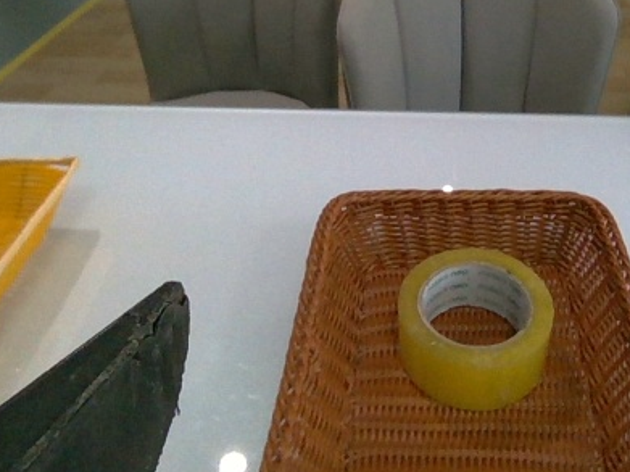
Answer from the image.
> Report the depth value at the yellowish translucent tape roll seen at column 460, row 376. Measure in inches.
16.8 in.
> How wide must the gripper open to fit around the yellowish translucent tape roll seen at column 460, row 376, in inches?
4.0 in.
